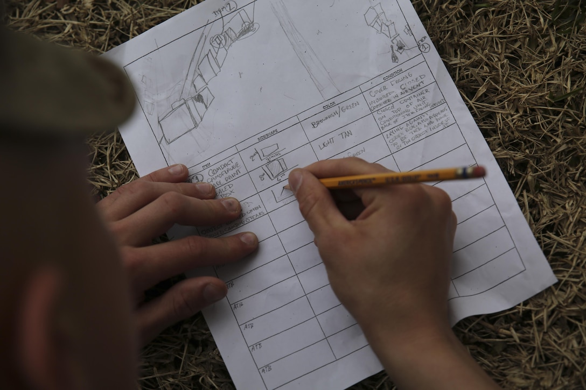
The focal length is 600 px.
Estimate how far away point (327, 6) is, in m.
0.486
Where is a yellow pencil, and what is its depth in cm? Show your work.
Position in the image: (401, 177)
Edges: (284, 187), (484, 171)
Apparent size = sqrt((484 - 284)^2 + (187 - 171)^2) = 201 px
Actual size ≈ 13.5 cm
Distance = focal length * actual size / apparent size = 600 * 13.5 / 201 = 40.3 cm
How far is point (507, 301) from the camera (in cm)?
45.6
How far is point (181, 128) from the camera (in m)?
0.488
